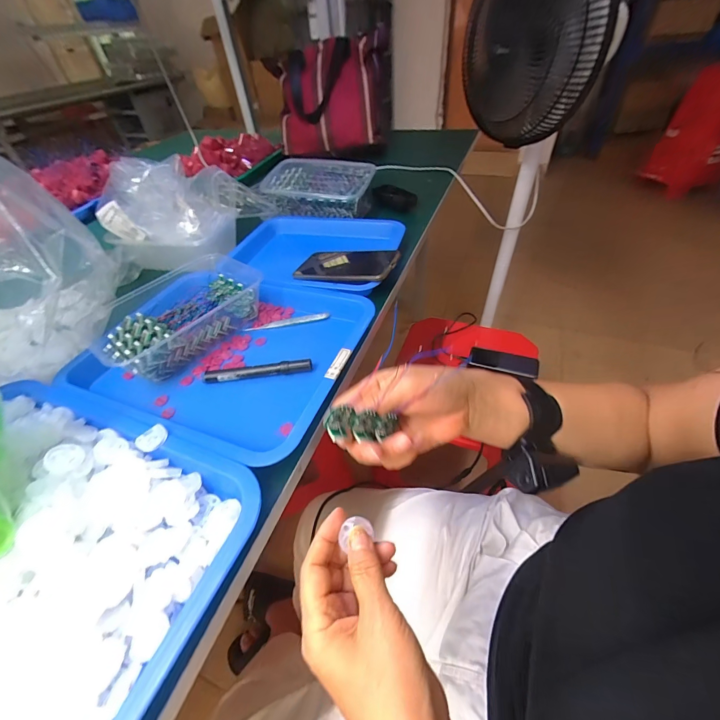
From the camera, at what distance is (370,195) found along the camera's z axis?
0.714m

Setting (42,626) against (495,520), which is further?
(495,520)

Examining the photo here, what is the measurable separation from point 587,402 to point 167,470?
15.60 inches

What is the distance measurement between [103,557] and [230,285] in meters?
0.356

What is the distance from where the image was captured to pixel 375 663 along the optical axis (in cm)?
18.8

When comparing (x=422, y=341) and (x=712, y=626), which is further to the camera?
(x=422, y=341)

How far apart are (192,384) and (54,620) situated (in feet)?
0.768

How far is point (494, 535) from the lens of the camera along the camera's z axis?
44.6 cm

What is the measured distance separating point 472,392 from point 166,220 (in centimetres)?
52.6

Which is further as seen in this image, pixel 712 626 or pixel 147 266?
pixel 147 266

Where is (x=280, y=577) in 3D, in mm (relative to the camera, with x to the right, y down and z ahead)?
(-198, 545, 853)

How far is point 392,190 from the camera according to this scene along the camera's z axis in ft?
2.291

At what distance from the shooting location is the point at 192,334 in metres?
0.435

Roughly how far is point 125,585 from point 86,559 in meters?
0.037

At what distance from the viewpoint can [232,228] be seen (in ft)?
2.028

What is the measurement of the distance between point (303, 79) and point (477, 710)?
1158 mm

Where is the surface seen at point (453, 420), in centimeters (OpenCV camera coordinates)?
(7.9, 5.2, 29.0)

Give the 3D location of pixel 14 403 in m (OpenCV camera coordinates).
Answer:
(-0.390, 0.049, 0.383)

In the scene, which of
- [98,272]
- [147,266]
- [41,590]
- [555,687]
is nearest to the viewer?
[555,687]

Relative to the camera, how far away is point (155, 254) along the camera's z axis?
579 mm

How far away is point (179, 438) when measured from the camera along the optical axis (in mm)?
323

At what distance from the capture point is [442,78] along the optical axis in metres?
1.702

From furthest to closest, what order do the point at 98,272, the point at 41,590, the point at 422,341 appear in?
the point at 422,341 > the point at 98,272 > the point at 41,590
